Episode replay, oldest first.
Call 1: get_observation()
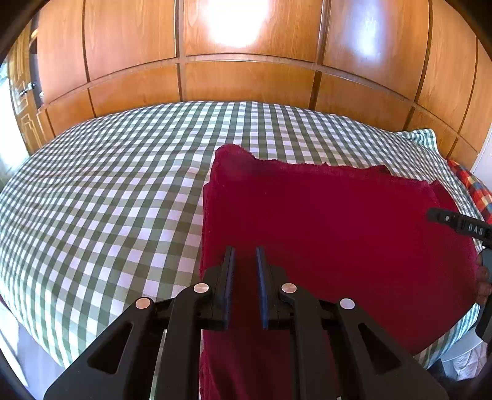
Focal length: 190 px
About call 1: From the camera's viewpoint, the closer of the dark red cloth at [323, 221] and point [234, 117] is the dark red cloth at [323, 221].
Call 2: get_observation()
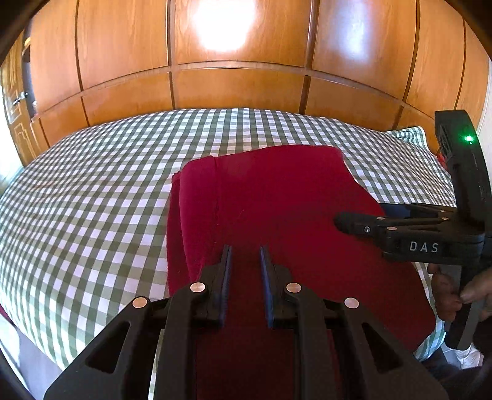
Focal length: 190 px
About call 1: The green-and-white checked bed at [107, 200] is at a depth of 205 mm.
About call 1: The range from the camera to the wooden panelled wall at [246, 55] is 384 mm.
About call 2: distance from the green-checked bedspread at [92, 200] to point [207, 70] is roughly 443 mm
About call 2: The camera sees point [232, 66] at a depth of 414 mm.
